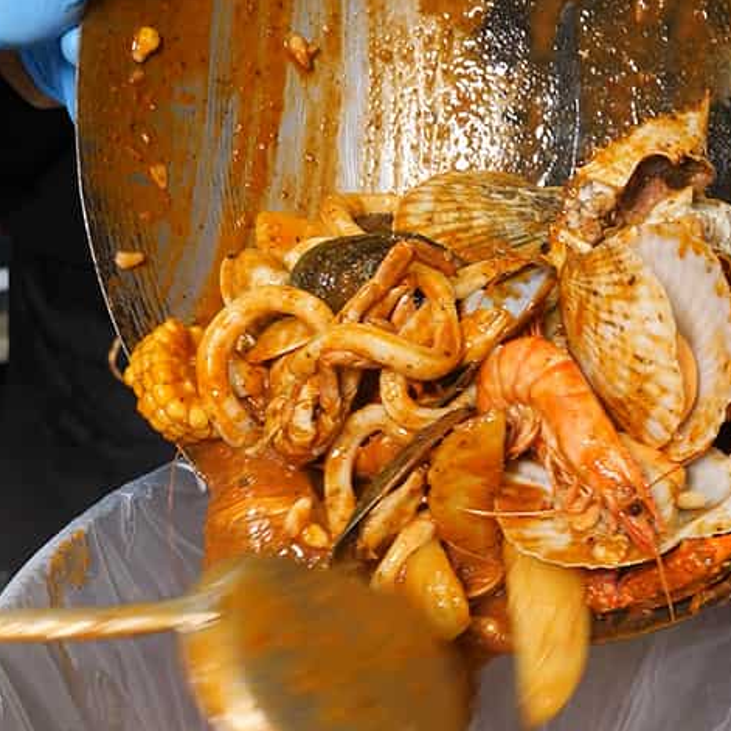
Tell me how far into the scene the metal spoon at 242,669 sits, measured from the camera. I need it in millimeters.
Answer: about 682 millimeters
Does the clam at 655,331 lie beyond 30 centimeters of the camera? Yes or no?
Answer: yes
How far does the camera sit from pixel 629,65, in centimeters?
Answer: about 79.5 centimeters
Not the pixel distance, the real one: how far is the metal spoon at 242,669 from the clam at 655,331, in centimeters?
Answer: about 19.4 centimeters
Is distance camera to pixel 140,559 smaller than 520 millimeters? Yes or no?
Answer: no
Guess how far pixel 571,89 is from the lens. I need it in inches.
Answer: about 31.8 inches
